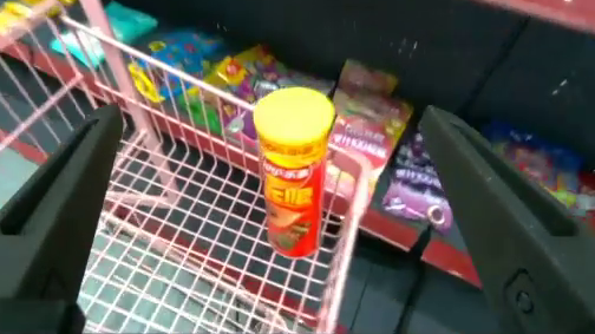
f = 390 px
From the image, the width of the yellow lid is estimated at 0.07m.
In this image, the depth of the yellow lid is roughly 0.35m.
